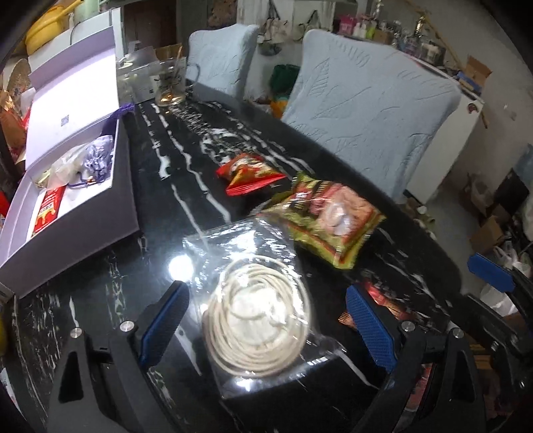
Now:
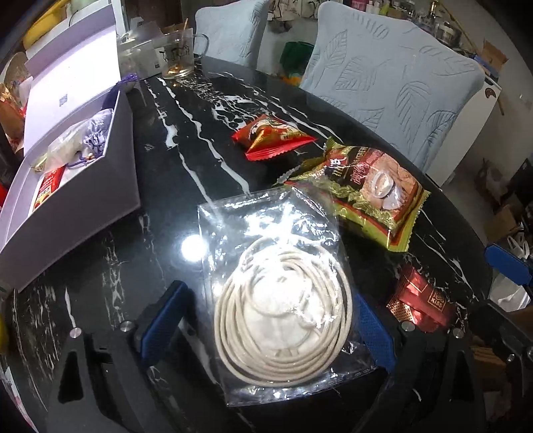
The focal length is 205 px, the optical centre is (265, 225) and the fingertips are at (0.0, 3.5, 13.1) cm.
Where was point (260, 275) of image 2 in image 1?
[237, 288]
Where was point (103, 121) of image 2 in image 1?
[103, 147]
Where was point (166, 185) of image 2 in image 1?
[160, 211]
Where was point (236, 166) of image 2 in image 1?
[219, 197]
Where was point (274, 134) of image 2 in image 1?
[250, 173]
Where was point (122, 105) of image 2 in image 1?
[121, 134]
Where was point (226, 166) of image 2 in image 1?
[211, 198]
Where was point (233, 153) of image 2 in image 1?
[217, 186]
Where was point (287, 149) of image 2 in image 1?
[260, 185]
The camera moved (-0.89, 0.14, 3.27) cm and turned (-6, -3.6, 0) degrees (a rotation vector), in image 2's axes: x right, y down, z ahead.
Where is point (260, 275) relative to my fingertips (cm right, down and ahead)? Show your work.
Match in image 1: (237, 288)
Lens distortion: too large to triangulate
Estimated depth ≈ 10.3 cm
Right of the camera = (x - centre x) × depth / focal length = (260 - 265) × 10.3 / 205 = -0.3 cm
Down from the camera = (y - centre y) × depth / focal length = (275 - 225) × 10.3 / 205 = 2.5 cm
Offset = (right, down, depth) - fingertips = (-0.3, 2.5, 10.3) - (0.0, 3.5, 13.1) = (-0.3, -1.0, -2.8) cm
Would the fingertips close on that exact spot? maybe
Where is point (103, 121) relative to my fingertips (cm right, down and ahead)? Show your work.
Match in image 1: (103, 147)
Lens distortion: too large to triangulate
Estimated depth ≈ 17.1 cm
Right of the camera ≈ -20.3 cm
Down from the camera ≈ -13.0 cm
Offset = (right, down, depth) - fingertips = (-20.3, -13.0, 17.1) - (0.0, 3.5, 13.1) = (-20.3, -16.5, 4.0) cm
Would the fingertips close on that exact spot? no
